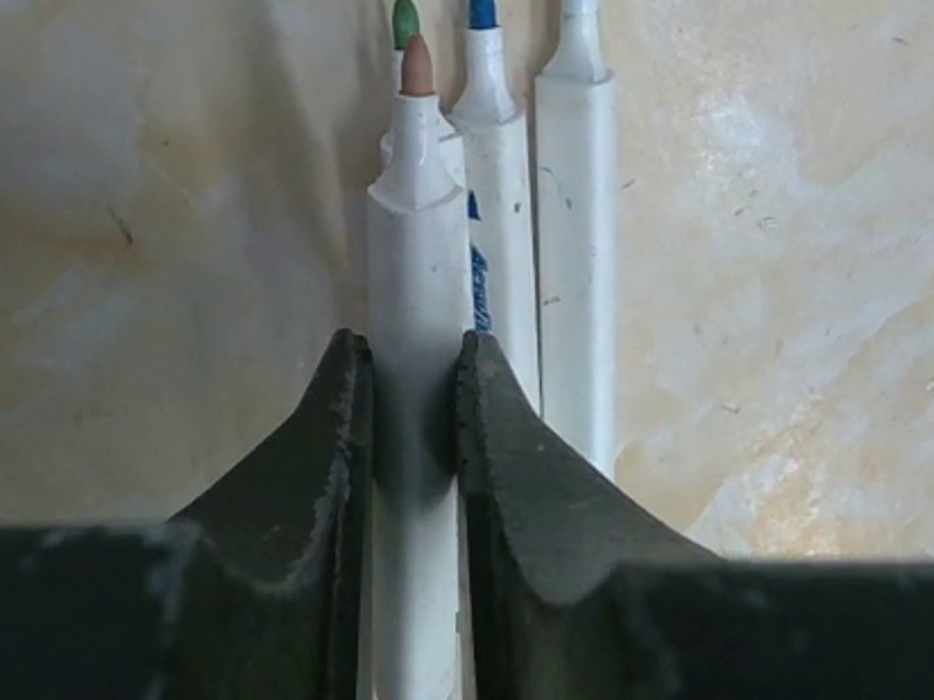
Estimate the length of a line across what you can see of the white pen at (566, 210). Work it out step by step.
Real size ~ 1.2 cm
Edge pixels: (538, 210), (615, 210)
Size in pixels = 615 - 538 = 77 px
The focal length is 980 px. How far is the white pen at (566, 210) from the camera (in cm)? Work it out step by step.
Distance = focal length * real size / size in pixels = 980 * 1.2 / 77 = 15.3 cm
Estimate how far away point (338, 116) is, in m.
0.151
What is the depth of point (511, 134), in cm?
14.6
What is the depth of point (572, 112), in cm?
14.8
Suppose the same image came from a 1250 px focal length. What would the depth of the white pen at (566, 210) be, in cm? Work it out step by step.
Distance = focal length * real size / size in pixels = 1250 * 1.2 / 77 = 19.5 cm
